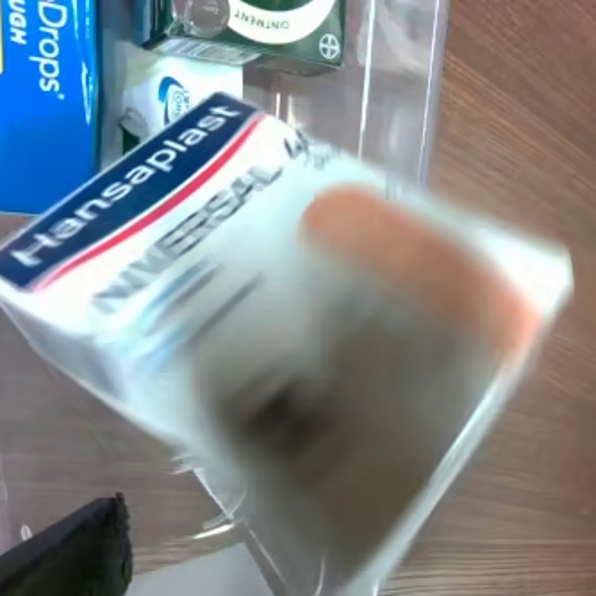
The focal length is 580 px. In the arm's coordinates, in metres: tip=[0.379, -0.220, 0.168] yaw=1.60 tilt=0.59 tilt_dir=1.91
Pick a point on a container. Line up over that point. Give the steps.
Container: pixel (33, 448)
Spot straight below the gripper: (134, 297)
Offset right in the image ≈ -0.046 m
Offset up in the image ≈ -0.059 m
Image right, in the arm's axes = (cos(yaw), sin(yaw)) = (cos(1.60), sin(1.60)) = (-0.029, 1.000)
Image up, in the arm's axes = (-sin(yaw), cos(yaw)) = (-1.000, -0.029)
Move = offset right · image right + offset up · image up = -0.046 · (-0.029, 1.000) + (-0.059) · (-1.000, -0.029) = (0.060, -0.044) m
New position = tip + move = (0.379, -0.220) + (0.060, -0.044) = (0.439, -0.264) m
Distance to move = √(0.060² + (-0.044)²) = 0.074 m
Lined up already (within 0.02 m)? 0.074 ≥ 0.02, so no
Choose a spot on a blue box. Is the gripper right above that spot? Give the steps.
Blue box: pixel (33, 34)
Spot straight below the gripper: (134, 297)
Offset right in the image ≈ -0.032 m
Offset up in the image ≈ 0.085 m
Image right, in the arm's axes = (cos(yaw), sin(yaw)) = (cos(1.60), sin(1.60)) = (-0.029, 1.000)
Image up, in the arm's axes = (-sin(yaw), cos(yaw)) = (-1.000, -0.029)
Move = offset right · image right + offset up · image up = -0.032 · (-0.029, 1.000) + 0.085 · (-1.000, -0.029) = (-0.084, -0.034) m
New position = tip + move = (0.379, -0.220) + (-0.084, -0.034) = (0.295, -0.254) m
Distance to move = √((-0.084)² + (-0.034)²) = 0.091 m
Lined up (within 0.02 m)? 0.091 ≥ 0.02, so no
